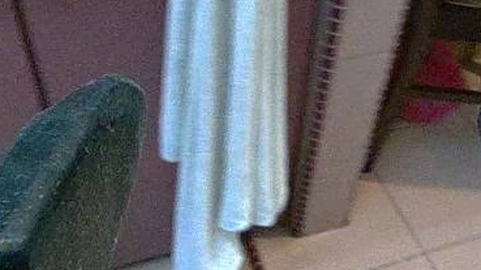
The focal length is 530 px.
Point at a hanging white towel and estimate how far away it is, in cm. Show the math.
Pixel: (228, 22)
Endpoints: (165, 36), (285, 37)
Apparent span = sqrt((285 - 165)^2 + (37 - 36)^2) = 120 px
Real span: about 11.7 cm
Depth = focal length * real span / apparent span = 530 * 11.7 / 120 = 51.7 cm
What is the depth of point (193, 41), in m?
0.496
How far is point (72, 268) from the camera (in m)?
0.069
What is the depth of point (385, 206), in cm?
101.0
